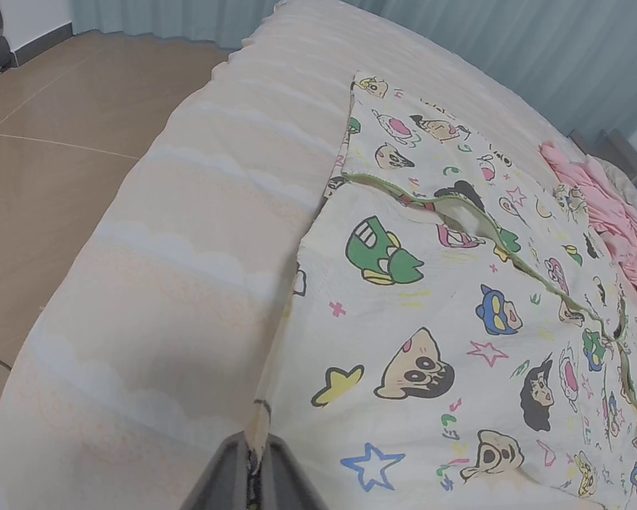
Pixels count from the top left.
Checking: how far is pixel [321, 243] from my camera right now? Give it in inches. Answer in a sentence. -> The depth is 5.6 inches.
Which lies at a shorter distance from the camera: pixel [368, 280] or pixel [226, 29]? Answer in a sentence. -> Pixel [368, 280] is nearer.
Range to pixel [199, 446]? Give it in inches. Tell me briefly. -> Close to 3.6 inches.
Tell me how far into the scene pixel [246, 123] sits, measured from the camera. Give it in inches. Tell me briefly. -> About 9.0 inches from the camera.
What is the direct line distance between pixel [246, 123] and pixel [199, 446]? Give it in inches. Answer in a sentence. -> The distance is about 9.1 inches.
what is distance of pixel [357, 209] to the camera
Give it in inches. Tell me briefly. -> Approximately 6.5 inches.
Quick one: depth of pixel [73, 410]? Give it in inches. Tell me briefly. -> Estimated at 3.1 inches.
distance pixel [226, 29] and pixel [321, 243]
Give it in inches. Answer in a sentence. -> It comes to 64.8 inches.
